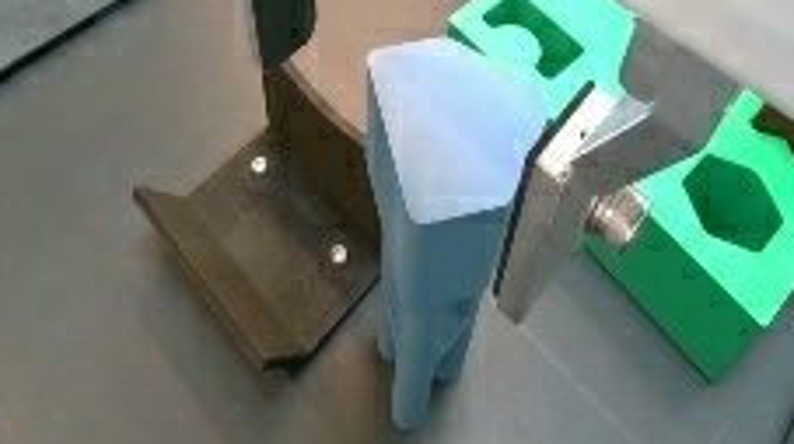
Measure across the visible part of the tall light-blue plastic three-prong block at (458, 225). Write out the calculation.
Real size: about 14.1 cm
Edges: (458, 47), (458, 372)
Size in pixels = 372 - 47 = 325 px
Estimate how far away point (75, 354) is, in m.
0.310
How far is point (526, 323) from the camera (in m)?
0.325
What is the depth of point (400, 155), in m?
0.179
